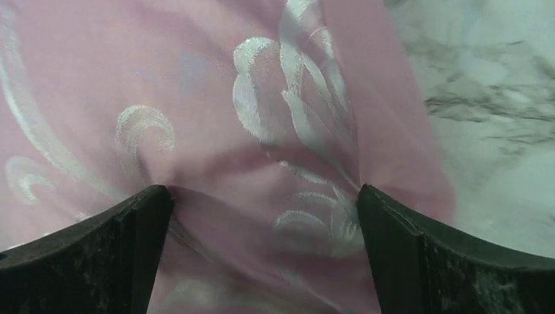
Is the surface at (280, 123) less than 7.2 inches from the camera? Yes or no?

Yes

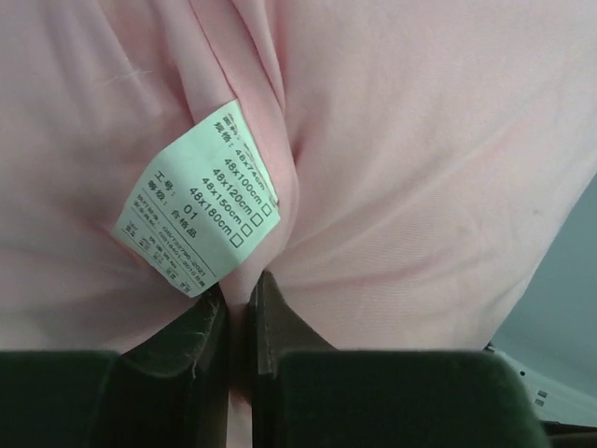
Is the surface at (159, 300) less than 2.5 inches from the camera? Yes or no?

No

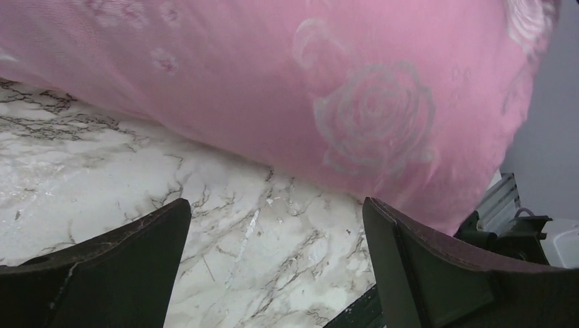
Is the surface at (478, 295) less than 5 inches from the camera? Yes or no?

Yes

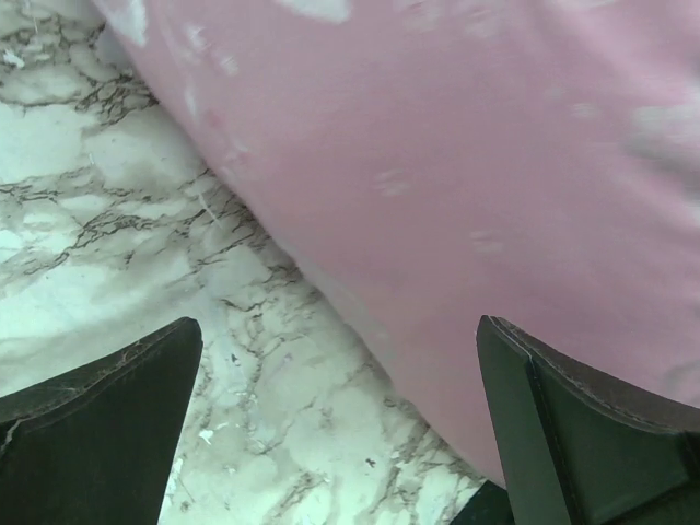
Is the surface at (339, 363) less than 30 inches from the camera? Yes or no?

Yes

